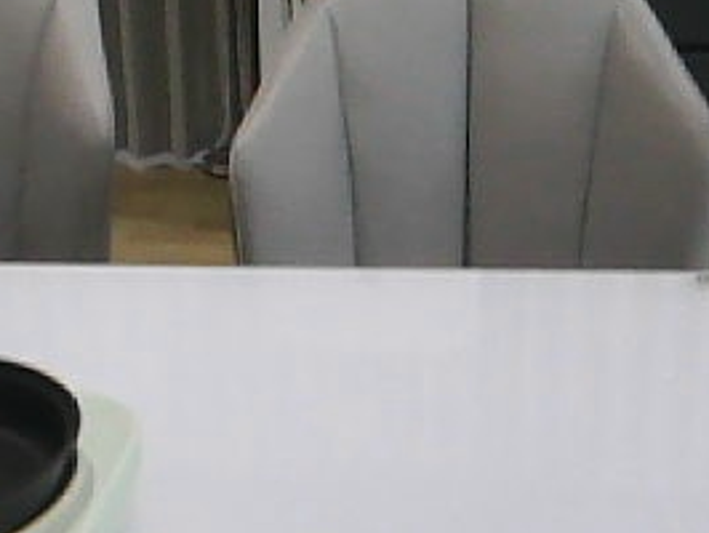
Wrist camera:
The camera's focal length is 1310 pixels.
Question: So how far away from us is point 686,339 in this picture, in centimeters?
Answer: 82.8

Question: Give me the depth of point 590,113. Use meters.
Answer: 1.324

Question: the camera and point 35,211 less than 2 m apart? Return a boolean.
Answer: True

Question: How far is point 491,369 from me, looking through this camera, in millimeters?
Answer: 785

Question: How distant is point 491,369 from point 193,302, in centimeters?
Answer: 22.4

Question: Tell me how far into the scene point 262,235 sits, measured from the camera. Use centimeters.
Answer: 127.6

